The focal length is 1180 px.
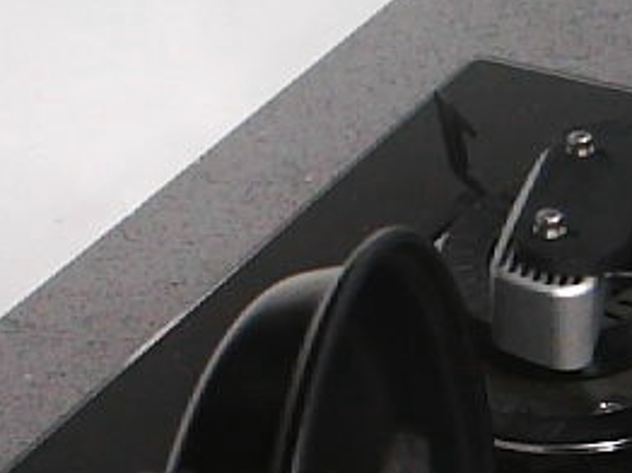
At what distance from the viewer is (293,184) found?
26.63 inches

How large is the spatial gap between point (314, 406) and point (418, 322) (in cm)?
8.4

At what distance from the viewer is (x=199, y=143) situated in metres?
0.715

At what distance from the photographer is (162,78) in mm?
679

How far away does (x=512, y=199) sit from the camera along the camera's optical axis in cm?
55.0

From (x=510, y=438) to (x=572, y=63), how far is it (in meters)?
0.300

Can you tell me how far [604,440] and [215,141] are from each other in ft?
1.136

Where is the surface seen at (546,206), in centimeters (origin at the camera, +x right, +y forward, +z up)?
(5.2, 27.1, 0.7)

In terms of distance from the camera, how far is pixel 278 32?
736 millimetres

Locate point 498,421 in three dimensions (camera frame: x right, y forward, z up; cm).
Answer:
(7.4, 47.8, -7.5)

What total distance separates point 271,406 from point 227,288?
1.512 ft

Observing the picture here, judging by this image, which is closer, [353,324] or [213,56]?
[353,324]

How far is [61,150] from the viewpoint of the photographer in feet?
2.106

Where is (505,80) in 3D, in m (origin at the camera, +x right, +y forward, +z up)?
(0.110, 0.698, 0.090)

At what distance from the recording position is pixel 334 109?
2.383 ft

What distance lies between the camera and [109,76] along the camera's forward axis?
0.651m

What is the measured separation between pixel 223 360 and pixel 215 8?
54.7 centimetres

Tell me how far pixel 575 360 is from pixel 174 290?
1.246 feet

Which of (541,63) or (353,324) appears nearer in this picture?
(353,324)

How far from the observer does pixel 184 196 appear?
2.285ft
